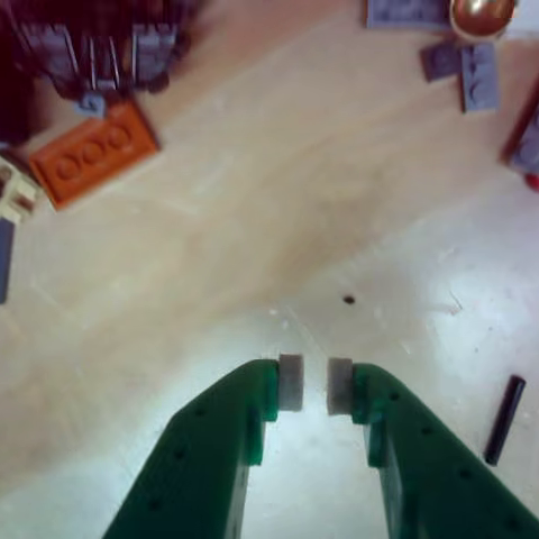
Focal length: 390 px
To get to the thin black rod at (504, 419) in this view, which way must the orange plate at (96, 153) slide, left or right?
(A) right
(B) left
Answer: A
To land on the thin black rod at (504, 419), should the orange plate at (96, 153) move up or down on screen?
(A) up
(B) down
Answer: B
Please say whether the orange plate at (96, 153) is too wide for gripper fingers that open to 2 inches.
(A) No
(B) Yes
Answer: A
